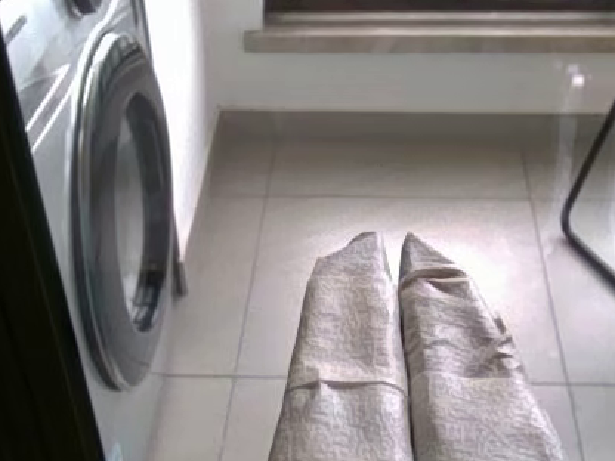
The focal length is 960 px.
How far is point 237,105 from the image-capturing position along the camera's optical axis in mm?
2218

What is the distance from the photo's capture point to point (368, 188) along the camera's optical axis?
2081 millimetres

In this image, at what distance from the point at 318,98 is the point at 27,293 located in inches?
59.66

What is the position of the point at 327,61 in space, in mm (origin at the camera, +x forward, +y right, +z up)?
(2160, 45, 361)

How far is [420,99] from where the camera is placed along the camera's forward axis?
2.203 metres

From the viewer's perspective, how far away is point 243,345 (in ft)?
5.670

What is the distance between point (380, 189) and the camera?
2080mm

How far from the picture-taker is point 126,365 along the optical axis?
1243mm

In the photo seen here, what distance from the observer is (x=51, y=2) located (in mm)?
1096

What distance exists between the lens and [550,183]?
208.3 centimetres

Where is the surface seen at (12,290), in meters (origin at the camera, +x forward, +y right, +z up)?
(0.749, -0.229, -0.049)

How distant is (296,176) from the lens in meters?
2.125

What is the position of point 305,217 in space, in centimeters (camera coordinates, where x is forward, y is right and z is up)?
(200.7, -0.3, 1.8)
